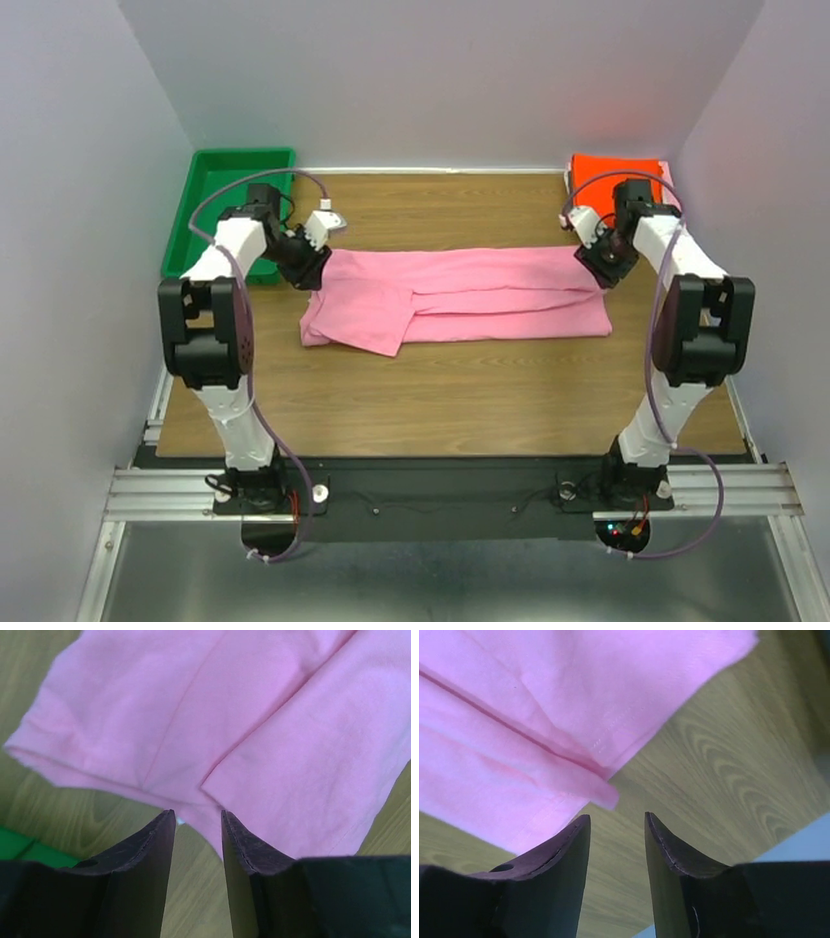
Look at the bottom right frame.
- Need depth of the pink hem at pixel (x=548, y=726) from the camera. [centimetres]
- 16.5 cm.
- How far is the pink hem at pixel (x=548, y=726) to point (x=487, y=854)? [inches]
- 5.2 in.
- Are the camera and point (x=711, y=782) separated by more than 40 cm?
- No.
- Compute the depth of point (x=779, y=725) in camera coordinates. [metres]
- 0.196 m.
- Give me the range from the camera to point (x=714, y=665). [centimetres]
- 16.1 cm.
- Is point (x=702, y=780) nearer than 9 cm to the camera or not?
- No.
